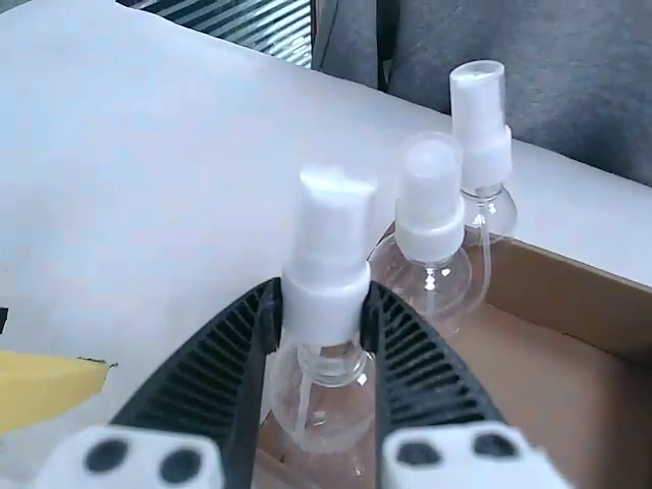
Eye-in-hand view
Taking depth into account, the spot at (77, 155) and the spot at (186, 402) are 36cm apart.
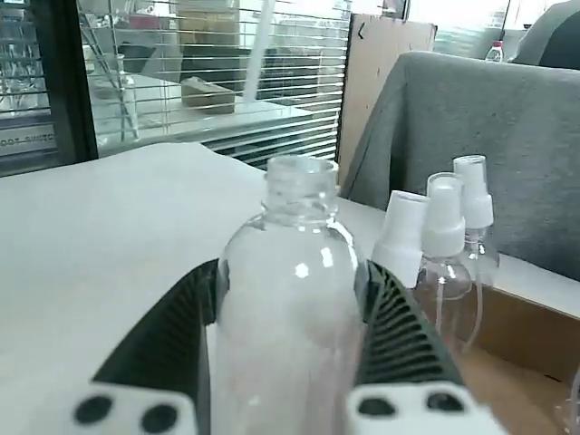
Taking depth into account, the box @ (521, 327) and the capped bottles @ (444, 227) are 13cm apart.
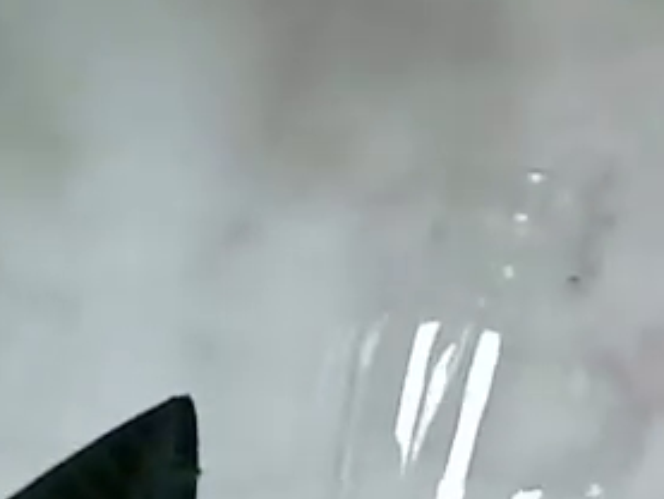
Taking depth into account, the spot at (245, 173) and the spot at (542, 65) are 4cm apart.
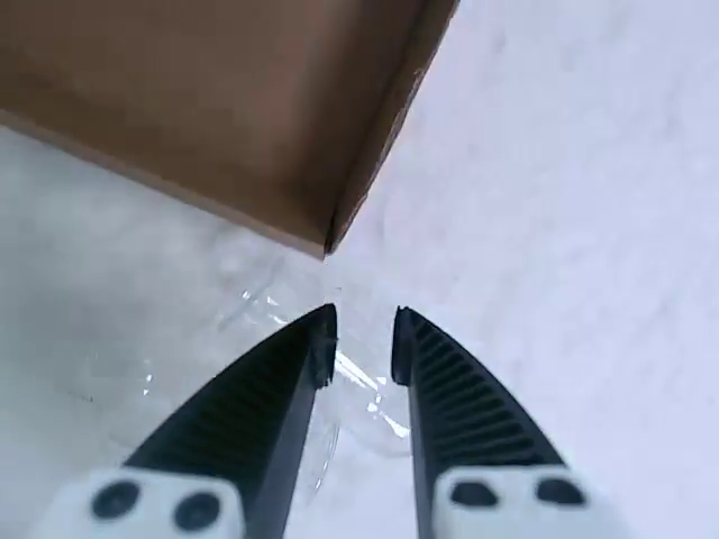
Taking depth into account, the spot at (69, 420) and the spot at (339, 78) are 19cm apart.
